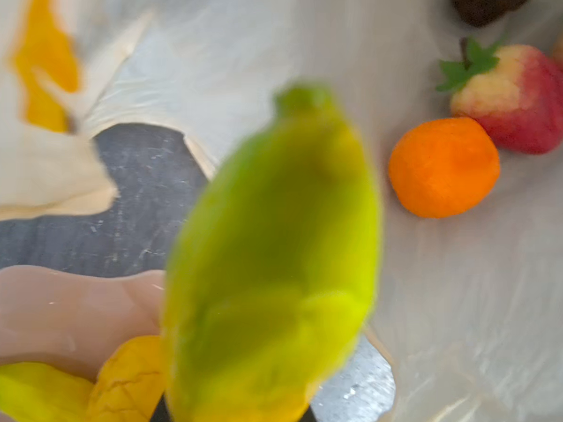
(1) How far does the camera sit from the surface at [438, 268]?
Solution: 232 mm.
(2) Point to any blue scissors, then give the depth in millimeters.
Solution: I don't see any blue scissors in this image.
(3) From the camera, how far is the surface at [430, 301]?
Solution: 228 mm.
(4) At which pixel can you see a plastic bag, and how far away, in millimeters?
Solution: [506, 293], 233 mm
